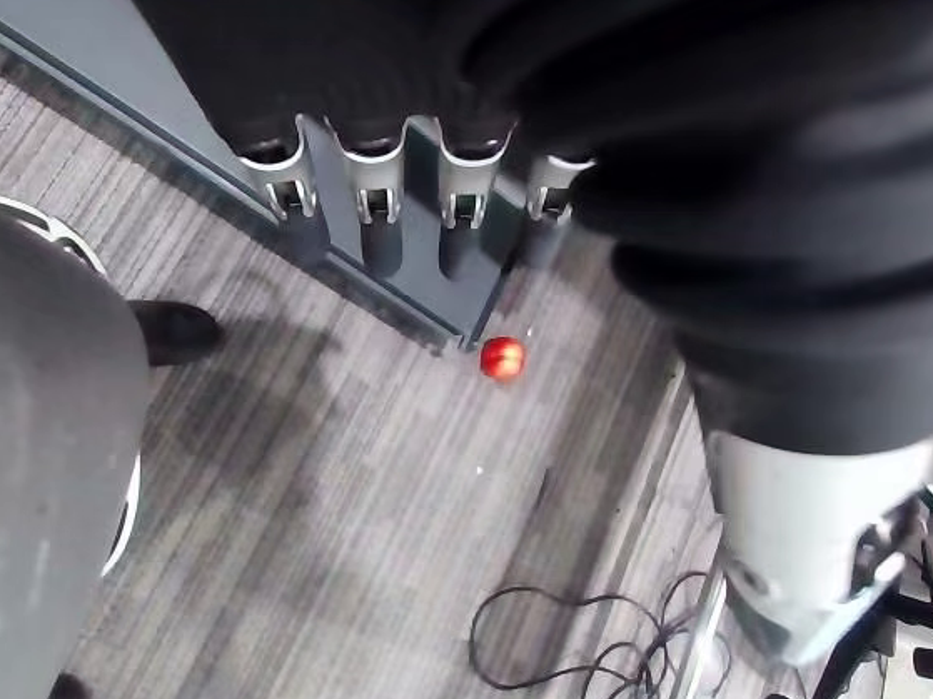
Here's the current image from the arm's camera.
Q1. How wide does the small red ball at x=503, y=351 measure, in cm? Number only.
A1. 6.0

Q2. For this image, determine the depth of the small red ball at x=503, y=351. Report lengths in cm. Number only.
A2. 67.7

